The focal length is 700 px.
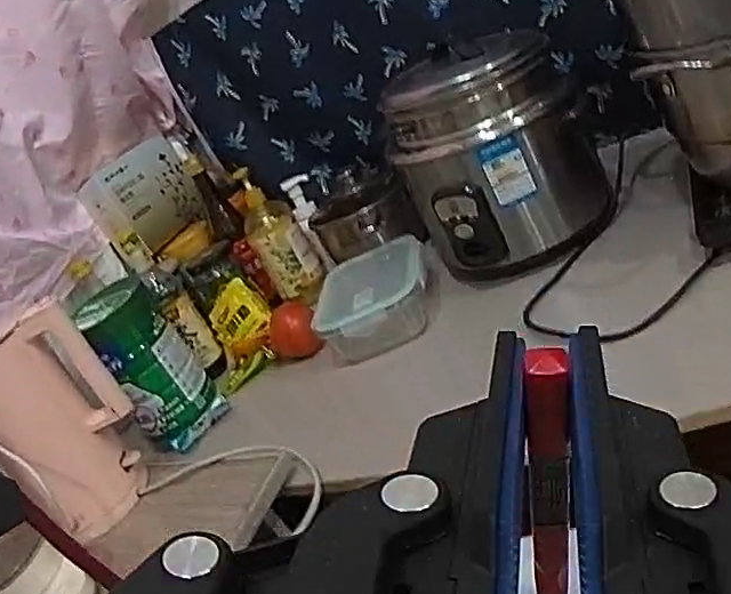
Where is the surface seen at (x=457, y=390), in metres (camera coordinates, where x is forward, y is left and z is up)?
(0.720, -0.091, -0.096)

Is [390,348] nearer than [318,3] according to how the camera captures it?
Yes

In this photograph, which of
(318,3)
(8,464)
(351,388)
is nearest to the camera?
(8,464)

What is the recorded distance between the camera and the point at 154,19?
1.235m

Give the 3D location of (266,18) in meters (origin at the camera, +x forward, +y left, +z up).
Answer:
(1.113, 0.181, 0.450)

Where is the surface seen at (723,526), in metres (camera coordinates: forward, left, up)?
(0.068, -0.037, -0.027)

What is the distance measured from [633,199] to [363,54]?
491 millimetres

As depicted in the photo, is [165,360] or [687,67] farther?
[165,360]

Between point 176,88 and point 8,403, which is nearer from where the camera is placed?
point 8,403

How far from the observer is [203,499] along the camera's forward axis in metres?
0.726

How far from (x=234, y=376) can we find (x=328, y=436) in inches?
10.65

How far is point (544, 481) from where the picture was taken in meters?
0.116

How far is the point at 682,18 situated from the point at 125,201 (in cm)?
90.6

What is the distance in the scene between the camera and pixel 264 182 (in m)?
1.301

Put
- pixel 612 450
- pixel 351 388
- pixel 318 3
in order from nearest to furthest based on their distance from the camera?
pixel 612 450, pixel 351 388, pixel 318 3

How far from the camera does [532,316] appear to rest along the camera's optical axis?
0.761 m

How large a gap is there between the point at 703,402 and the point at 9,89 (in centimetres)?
102.1

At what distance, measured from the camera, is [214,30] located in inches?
45.71

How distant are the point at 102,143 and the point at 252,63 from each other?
0.985 feet

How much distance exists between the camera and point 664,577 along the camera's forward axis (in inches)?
2.66

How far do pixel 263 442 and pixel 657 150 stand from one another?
2.291 feet

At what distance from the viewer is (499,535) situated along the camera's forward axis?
0.257ft

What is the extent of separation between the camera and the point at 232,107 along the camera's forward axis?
49.19 inches
